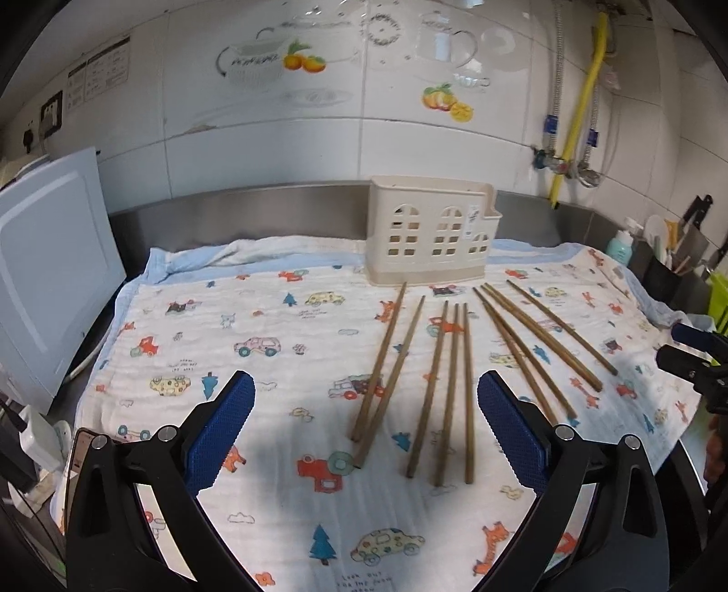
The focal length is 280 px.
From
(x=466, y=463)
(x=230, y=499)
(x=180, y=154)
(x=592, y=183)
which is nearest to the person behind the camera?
(x=230, y=499)

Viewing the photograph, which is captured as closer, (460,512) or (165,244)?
(460,512)

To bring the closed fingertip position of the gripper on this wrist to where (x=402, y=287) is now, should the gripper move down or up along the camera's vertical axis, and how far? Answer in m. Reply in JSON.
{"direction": "up", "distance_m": 0.045}

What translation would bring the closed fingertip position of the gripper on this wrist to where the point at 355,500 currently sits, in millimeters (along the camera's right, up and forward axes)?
(-8, -117, 36)

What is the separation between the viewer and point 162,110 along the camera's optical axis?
287 mm

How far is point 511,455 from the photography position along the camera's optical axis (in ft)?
0.24

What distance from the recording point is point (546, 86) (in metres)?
0.37

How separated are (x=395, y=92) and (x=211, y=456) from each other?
489 millimetres

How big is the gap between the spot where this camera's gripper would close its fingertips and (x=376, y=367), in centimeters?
14.8

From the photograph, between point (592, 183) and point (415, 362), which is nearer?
point (415, 362)

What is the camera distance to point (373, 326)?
0.33 meters

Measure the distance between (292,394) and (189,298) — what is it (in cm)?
22.7

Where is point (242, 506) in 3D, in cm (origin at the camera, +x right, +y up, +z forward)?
(-9.2, -15.7, 14.9)

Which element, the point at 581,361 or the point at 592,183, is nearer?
the point at 581,361

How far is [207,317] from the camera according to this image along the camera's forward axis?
0.32 m

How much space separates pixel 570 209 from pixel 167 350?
0.83 meters

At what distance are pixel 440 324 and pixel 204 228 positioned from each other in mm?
396

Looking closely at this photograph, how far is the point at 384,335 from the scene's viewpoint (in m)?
0.31

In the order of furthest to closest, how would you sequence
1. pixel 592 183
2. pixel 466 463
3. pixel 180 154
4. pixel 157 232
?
pixel 592 183
pixel 157 232
pixel 180 154
pixel 466 463

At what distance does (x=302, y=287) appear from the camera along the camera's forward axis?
1.246ft

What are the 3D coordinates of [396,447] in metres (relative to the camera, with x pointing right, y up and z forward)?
(0.024, -0.126, 0.206)

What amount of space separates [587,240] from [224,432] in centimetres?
85.9

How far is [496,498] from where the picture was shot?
162mm

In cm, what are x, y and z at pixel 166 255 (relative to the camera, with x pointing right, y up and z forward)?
(-34.7, 6.8, 39.3)

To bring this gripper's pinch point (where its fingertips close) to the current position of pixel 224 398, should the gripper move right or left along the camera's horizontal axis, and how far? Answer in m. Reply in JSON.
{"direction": "left", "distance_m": 0.048}

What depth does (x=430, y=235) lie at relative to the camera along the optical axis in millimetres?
357

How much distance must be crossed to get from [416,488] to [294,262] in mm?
354
